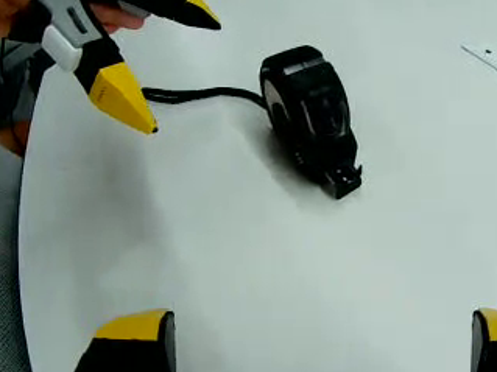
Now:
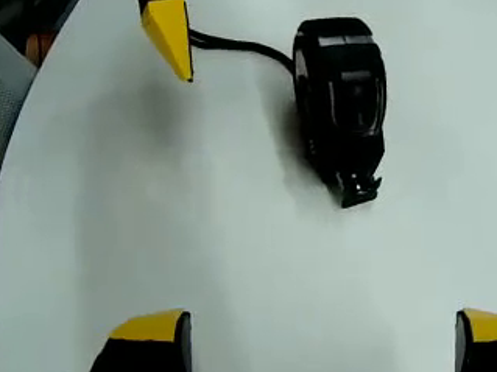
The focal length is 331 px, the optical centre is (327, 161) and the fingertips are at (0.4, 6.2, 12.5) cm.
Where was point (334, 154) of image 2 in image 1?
[318, 159]
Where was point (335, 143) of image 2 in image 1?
[317, 149]
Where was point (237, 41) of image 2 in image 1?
[204, 89]
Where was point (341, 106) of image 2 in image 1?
[316, 118]
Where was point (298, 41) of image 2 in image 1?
[265, 76]
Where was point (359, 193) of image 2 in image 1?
[348, 183]
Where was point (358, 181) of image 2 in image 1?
[343, 174]
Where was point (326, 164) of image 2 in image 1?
[314, 169]
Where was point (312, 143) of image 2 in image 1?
[299, 156]
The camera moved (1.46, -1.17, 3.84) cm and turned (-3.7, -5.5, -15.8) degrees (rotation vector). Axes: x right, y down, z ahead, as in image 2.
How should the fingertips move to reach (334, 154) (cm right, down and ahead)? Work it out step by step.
Same point in image 1: (318, 159)
Lens distortion: small
Without the rotation = (318, 159) rotated by (3.7, 5.5, 15.8) degrees = (353, 140)
Disparity in x = 353 - 334 = 19 px
Pixels from centre = 353 - 327 = 26 px
Depth = (focal length × move right - pixels from centre × move ahead) / disparity = (331 × 1.46 - 26 × 3.84) / 19 = (483.26 - 99.84) / 19 = 383.42 / 19 = 20.2 cm
Right of the camera = (x - centre x) × depth / focal length = (334 - 327) × 20.2 / 331 = 0.4 cm
Down from the camera = (y - centre y) × depth / focal length = (154 - 161) × 20.2 / 331 = -0.4 cm
From the fingertips = (right, down, depth) - fingertips = (0.4, -0.4, 20.2) - (0.4, 6.2, 12.5) = (0.0, -6.6, 7.7) cm
If I closed now, would that point be between the fingertips? no
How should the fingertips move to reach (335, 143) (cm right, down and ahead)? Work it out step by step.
Same point in image 1: (317, 149)
Lens distortion: small
Without the rotation = (317, 149) rotated by (3.7, 5.5, 15.8) degrees = (355, 130)
Disparity in x = 355 - 335 = 20 px
Pixels from centre = 355 - 327 = 28 px
Depth = (focal length × move right - pixels from centre × move ahead) / disparity = (331 × 1.46 - 28 × 3.84) / 20 = (483.26 - 107.52) / 20 = 375.74 / 20 = 18.8 cm
Right of the camera = (x - centre x) × depth / focal length = (335 - 327) × 18.8 / 331 = 0.5 cm
Down from the camera = (y - centre y) × depth / focal length = (143 - 161) × 18.8 / 331 = -1.0 cm
From the fingertips = (right, down, depth) - fingertips = (0.5, -1.0, 18.8) - (0.4, 6.2, 12.5) = (0.1, -7.2, 6.3) cm
If I closed now, would that point be between the fingertips? no
